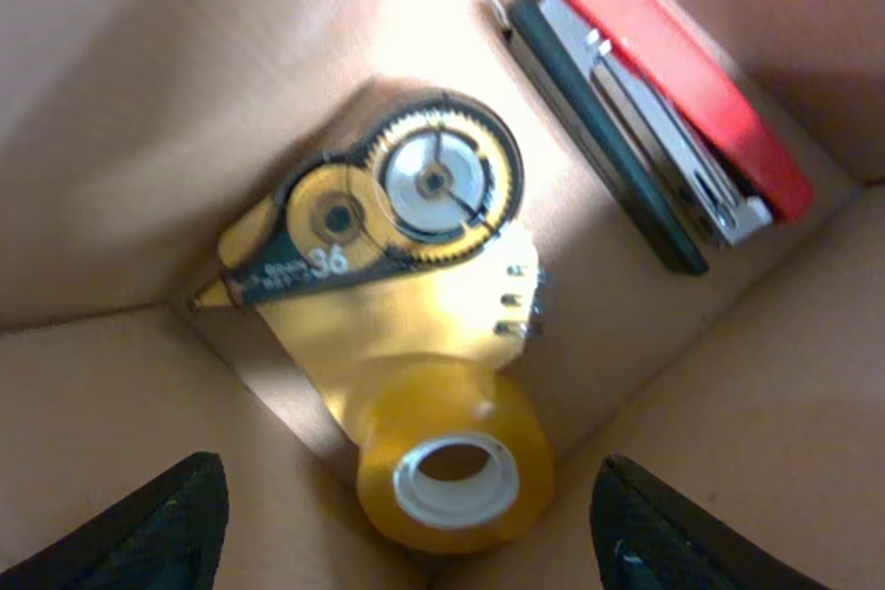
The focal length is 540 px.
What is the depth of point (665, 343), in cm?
16.6
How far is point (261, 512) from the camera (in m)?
0.136
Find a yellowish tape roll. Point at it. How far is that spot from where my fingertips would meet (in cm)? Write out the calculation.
Where the fingertips would meet: at (399, 482), depth ≈ 9.5 cm
Yellowish tape roll: at (454, 474), depth ≈ 15.3 cm
Forward = object depth − fingertip depth = 15.3 − 9.5 = 5.8 cm
Right of the fingertips ≈ 1.5 cm
Down from the fingertips ≈ 1.8 cm
Total distance = √(forward² + right² + down²) = √(5.8² + 1.5² + 1.8²) = 6.3 cm
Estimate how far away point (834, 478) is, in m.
0.092
